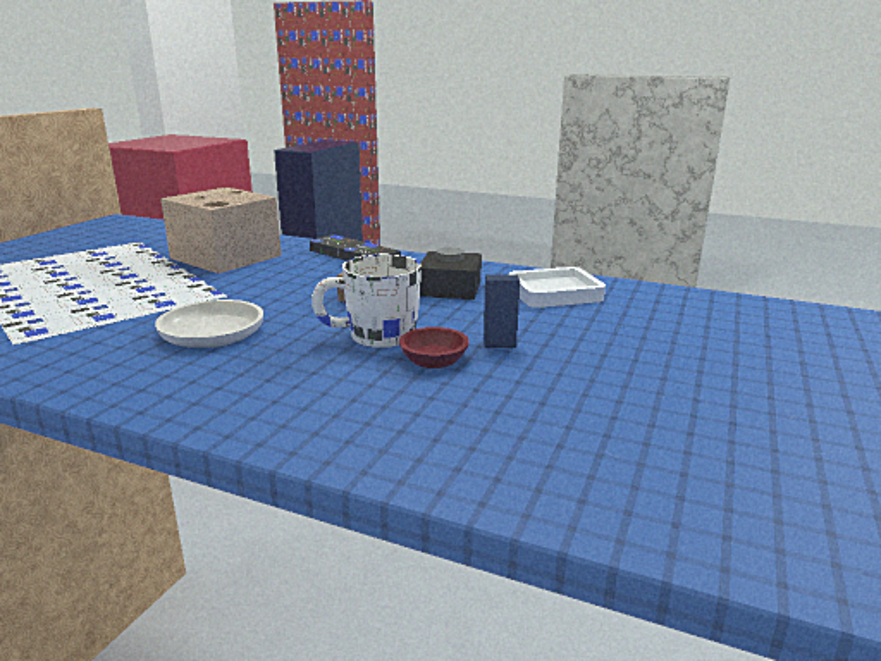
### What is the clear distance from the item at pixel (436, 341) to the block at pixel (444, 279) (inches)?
5 in.

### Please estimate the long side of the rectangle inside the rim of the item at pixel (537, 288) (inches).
3 in.

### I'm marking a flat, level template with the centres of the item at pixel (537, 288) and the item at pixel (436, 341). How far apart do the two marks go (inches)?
9 in.

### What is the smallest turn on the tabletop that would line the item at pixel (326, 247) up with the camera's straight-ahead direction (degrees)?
51°.

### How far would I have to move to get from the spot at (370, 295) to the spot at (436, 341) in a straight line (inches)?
3 in.

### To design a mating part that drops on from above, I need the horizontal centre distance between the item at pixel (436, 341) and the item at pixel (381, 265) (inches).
3 in.

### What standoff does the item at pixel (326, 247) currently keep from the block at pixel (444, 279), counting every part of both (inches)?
3 in.

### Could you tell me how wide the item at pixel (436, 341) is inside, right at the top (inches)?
2 in.

